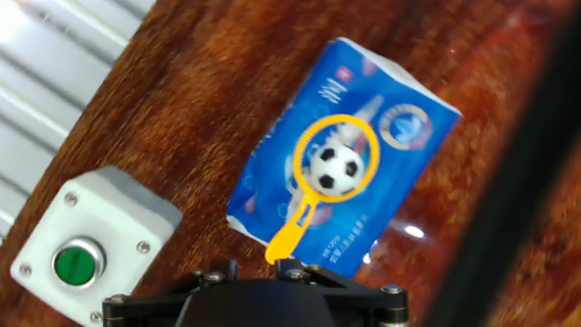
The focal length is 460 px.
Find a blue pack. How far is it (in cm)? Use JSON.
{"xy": [359, 86], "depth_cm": 29.8}
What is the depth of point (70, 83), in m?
0.34
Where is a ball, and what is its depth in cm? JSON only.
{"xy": [337, 169], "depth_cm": 29.0}
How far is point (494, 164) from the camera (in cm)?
34.6
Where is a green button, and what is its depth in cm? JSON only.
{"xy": [74, 262], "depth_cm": 27.0}
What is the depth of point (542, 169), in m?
0.35
